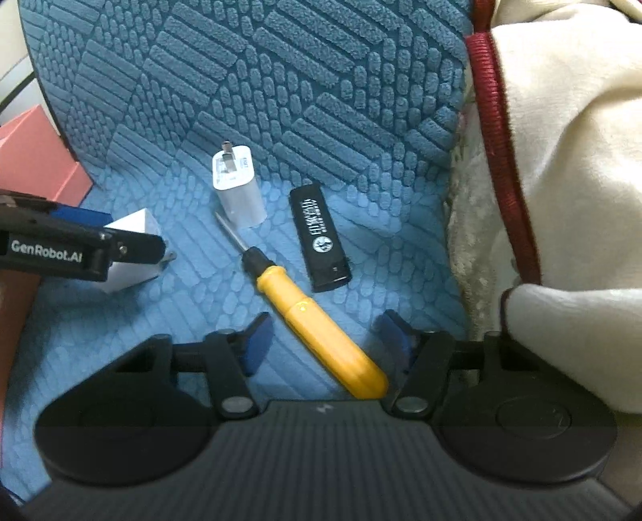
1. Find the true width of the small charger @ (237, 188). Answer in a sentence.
Edge to edge, the small charger @ (237, 188) spans 0.028 m.
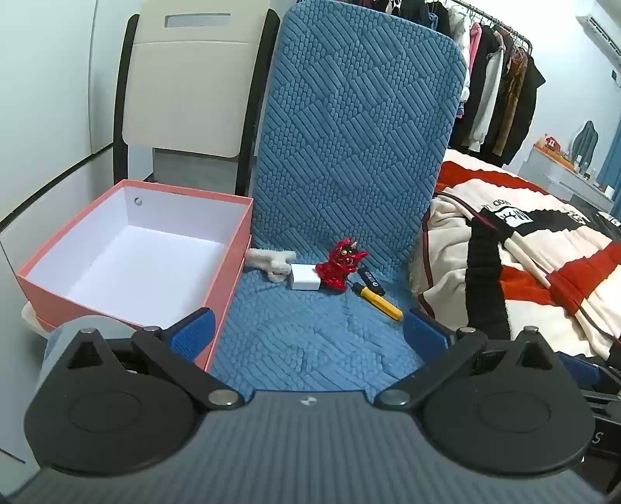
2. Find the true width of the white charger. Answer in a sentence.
Edge to edge, the white charger spans 0.056 m.
